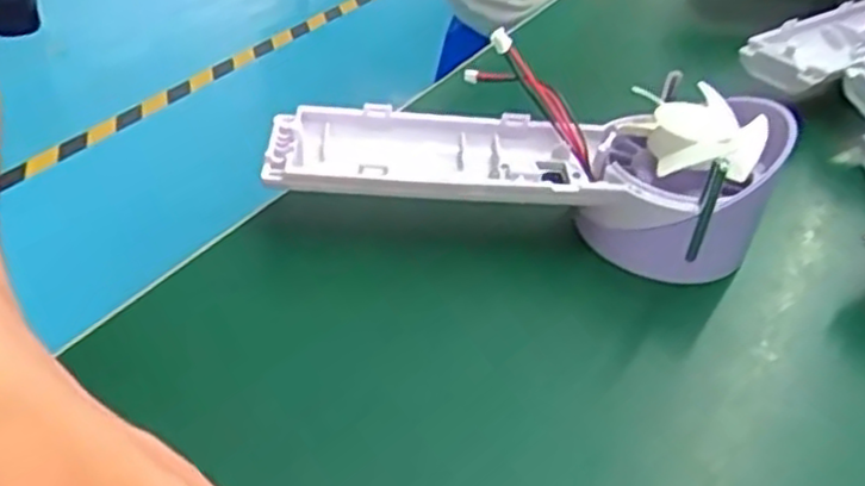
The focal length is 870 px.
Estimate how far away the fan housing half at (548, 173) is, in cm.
30.1
